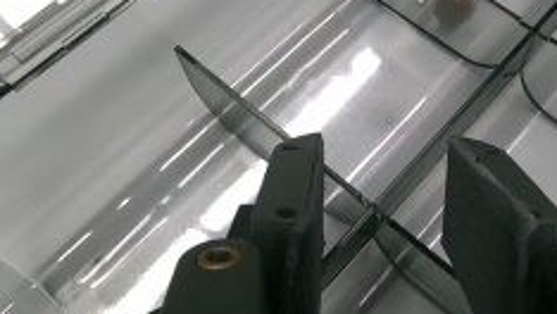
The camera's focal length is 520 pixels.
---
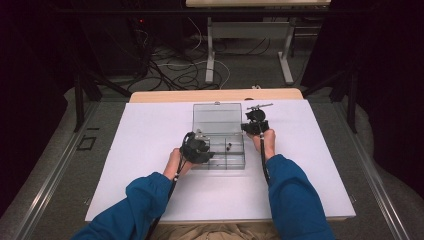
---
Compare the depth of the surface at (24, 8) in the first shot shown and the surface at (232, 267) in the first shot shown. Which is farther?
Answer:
the surface at (24, 8) in the first shot shown
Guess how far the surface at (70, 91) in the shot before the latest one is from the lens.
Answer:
about 0.153 metres
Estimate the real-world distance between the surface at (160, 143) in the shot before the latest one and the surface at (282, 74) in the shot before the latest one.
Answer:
about 0.038 metres
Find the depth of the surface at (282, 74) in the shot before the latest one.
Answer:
about 0.147 metres
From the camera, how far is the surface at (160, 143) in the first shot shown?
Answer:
about 0.142 metres
